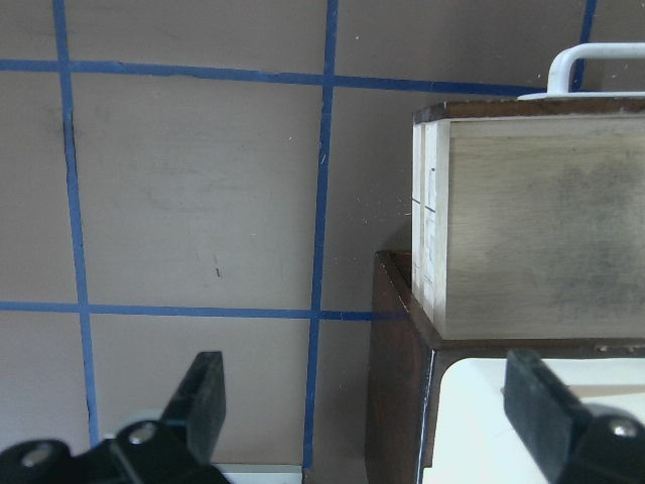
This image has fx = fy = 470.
Q1. For alignment with the handle, would you move the gripper left or right?
A1. right

Q2. How far in the gripper's pointing direction does the handle lie beyond the fingertips (cm)?
A2. 16.4 cm

